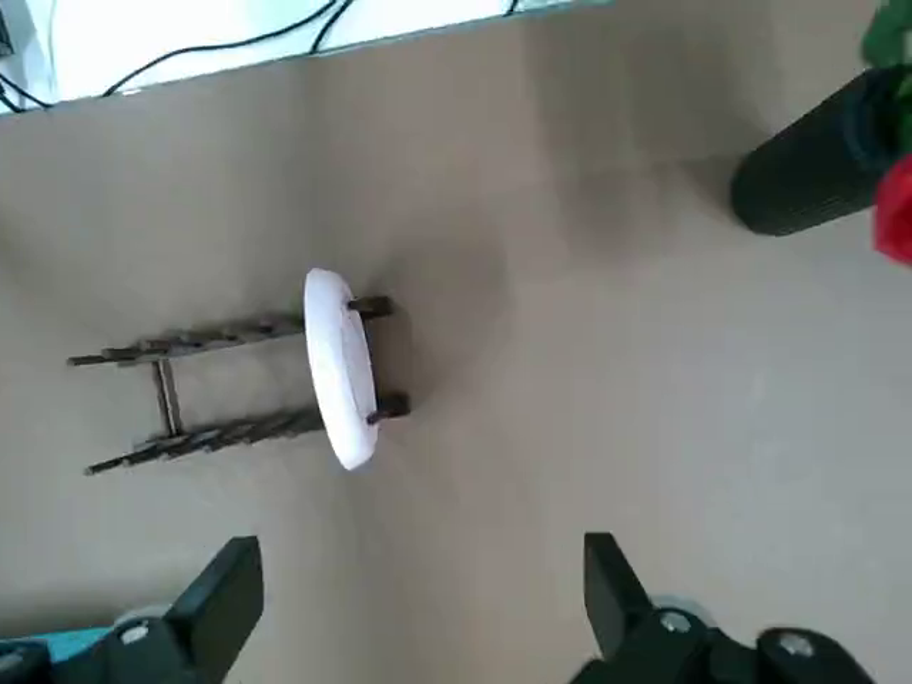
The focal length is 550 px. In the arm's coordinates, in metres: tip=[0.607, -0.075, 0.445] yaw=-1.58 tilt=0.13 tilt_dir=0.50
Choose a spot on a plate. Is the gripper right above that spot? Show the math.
Plate: pixel (339, 368)
Where the gripper would land: (478, 395)
Offset right in the picture ≈ -0.100 m
Offset up in the picture ≈ 0.037 m
Picture right, in the arm's axes = (cos(yaw), sin(yaw)) = (cos(-1.58), sin(-1.58)) = (-0.009, -1.000)
Picture up, in the arm's axes = (-sin(yaw), cos(yaw)) = (1.000, -0.009)
Move = offset right × picture right + offset up × picture up = -0.100 × (-0.009, -1.000) + 0.037 × (1.000, -0.009) = (0.038, 0.100) m
Goal = tip + move = (0.607, -0.075) + (0.038, 0.100) = (0.645, 0.025) m
Distance to move = √(0.038² + 0.100²) = 0.107 m
Lined up (within 0.02 m)? 0.107 ≥ 0.02, so no
